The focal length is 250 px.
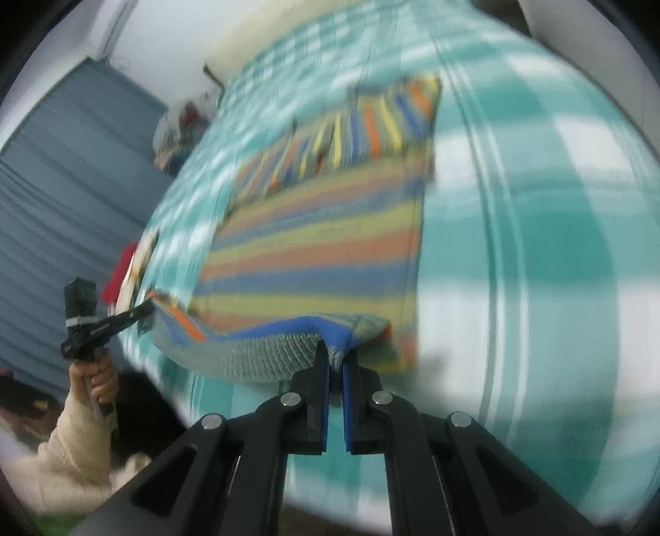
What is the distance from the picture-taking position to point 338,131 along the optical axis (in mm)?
316

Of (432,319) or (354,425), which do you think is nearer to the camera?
(354,425)

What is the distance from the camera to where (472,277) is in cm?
15.4

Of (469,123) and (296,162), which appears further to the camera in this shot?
(296,162)

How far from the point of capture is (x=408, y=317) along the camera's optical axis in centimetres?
17.1

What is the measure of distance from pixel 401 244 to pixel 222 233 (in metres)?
0.324

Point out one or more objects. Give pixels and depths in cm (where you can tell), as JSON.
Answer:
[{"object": "sweater", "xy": [313, 247], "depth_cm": 25.5}, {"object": "cream sleeve", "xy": [69, 445]}, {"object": "ribbed hem", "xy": [256, 351], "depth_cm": 16.8}]

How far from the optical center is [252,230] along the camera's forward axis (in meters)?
0.340

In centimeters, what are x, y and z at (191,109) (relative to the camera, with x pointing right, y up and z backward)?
(-130.3, 162.3, -166.0)

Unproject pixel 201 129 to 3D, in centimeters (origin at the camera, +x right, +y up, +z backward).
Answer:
(-122.4, 145.2, -182.5)

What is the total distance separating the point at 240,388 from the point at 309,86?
2.261 ft

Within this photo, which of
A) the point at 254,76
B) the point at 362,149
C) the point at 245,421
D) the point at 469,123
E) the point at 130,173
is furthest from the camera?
the point at 130,173

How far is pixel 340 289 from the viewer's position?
21.7 cm

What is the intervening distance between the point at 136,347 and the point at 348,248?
24.99 inches

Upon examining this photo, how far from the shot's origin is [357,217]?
234mm

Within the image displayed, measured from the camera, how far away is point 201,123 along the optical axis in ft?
5.887

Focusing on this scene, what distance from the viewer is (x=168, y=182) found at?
1748 mm

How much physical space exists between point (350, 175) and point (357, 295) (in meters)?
0.140
